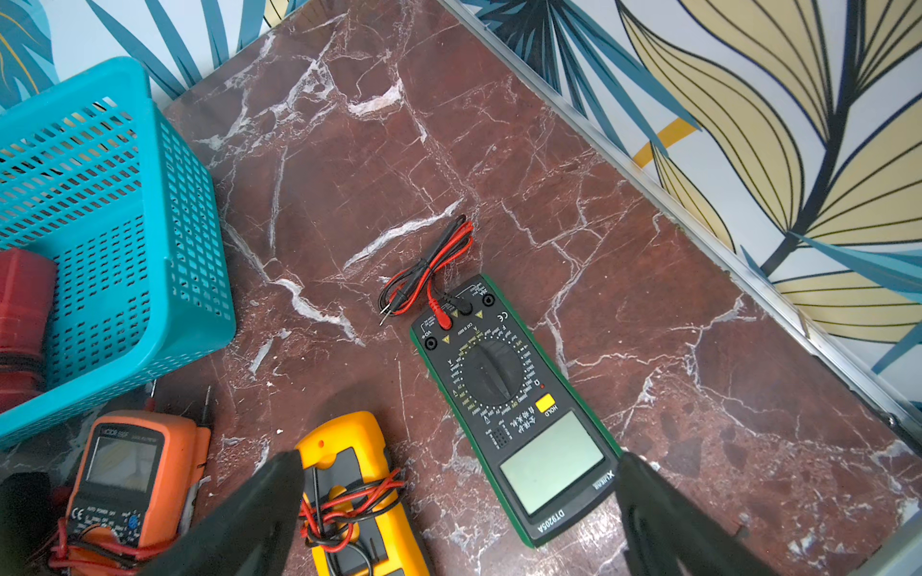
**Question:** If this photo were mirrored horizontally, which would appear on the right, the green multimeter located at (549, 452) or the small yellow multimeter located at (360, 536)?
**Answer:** the small yellow multimeter

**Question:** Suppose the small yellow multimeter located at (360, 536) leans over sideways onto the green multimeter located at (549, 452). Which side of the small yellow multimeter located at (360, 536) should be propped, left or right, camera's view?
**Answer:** right

